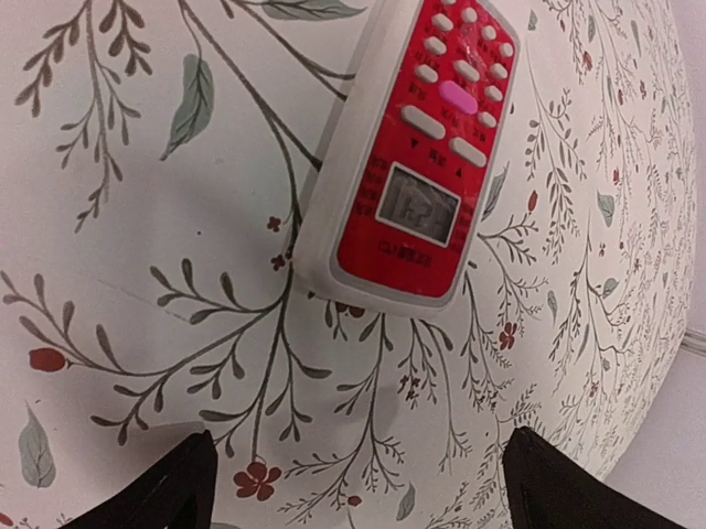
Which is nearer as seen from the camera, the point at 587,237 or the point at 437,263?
the point at 437,263

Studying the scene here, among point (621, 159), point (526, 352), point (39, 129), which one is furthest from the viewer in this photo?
point (621, 159)

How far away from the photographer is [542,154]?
0.151 m

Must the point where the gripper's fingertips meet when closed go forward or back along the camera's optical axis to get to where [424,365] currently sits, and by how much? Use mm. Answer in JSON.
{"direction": "forward", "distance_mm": 44}

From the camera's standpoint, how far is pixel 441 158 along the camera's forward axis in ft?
0.330

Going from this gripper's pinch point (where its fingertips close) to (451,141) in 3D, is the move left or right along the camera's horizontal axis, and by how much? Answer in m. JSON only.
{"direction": "right", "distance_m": 0.026}

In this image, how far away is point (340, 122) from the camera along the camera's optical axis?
97 mm

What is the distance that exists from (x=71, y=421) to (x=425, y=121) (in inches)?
5.01

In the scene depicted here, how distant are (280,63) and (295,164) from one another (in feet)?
0.093

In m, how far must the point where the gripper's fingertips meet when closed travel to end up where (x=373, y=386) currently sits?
0.035

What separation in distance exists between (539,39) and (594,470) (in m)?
0.442

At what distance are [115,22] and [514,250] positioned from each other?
0.162 metres

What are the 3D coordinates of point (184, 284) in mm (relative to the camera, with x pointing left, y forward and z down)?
(43, 89, 6)

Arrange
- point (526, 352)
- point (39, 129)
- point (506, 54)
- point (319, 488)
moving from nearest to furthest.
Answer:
1. point (39, 129)
2. point (506, 54)
3. point (319, 488)
4. point (526, 352)

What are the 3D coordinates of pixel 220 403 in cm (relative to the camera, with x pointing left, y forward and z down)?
(3.9, 10.0, 4.1)

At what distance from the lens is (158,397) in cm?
9.0

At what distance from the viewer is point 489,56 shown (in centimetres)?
10.3

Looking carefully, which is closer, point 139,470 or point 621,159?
point 139,470

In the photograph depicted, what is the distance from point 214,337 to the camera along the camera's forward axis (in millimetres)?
96

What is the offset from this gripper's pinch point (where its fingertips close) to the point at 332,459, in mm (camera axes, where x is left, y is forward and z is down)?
(9, 32, 19)

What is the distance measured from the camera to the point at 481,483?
187 mm

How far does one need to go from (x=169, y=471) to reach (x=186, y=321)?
39 millimetres

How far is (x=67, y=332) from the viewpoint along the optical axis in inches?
2.94

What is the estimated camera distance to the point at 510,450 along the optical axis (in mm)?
92

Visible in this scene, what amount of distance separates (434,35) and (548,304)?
144mm

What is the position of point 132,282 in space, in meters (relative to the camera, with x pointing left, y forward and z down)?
(0.055, 0.082, 0.005)

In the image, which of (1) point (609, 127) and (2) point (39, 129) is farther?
(1) point (609, 127)
